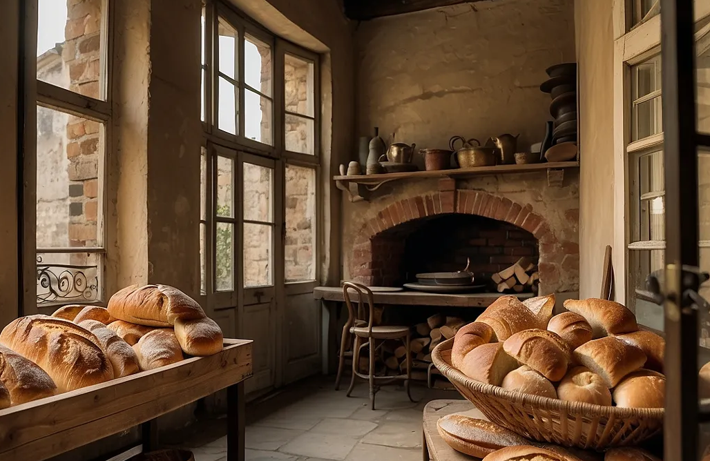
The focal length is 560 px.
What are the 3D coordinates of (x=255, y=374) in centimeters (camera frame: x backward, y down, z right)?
(-447, 116, -80)

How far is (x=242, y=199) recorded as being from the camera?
4438mm

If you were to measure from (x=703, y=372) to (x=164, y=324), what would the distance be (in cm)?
180

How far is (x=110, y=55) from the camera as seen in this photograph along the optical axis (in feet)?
10.7

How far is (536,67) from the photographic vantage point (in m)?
5.10

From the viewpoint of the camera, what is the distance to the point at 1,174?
2438 mm

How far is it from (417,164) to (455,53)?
44.3 inches

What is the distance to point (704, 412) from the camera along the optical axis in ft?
3.43

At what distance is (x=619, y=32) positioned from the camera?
2856 mm

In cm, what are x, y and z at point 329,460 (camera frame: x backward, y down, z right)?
(-307, 127, -14)

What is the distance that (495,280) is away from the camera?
5197 millimetres

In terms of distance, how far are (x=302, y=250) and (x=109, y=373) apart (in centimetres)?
351

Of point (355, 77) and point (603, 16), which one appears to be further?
point (355, 77)

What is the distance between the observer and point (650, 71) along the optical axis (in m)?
2.68

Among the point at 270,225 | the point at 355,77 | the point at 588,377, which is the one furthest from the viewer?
the point at 355,77

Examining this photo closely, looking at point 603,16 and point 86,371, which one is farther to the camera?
point 603,16

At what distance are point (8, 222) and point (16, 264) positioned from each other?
0.63 ft

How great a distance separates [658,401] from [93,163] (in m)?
2.99

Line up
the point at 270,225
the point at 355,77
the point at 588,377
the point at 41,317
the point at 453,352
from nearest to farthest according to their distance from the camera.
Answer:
1. the point at 588,377
2. the point at 453,352
3. the point at 41,317
4. the point at 270,225
5. the point at 355,77

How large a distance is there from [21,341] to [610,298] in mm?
2689

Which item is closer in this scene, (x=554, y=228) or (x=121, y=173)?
(x=121, y=173)

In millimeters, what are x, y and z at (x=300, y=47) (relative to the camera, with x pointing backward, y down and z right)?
(-5205, -1672, -505)

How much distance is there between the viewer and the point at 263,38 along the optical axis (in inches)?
188
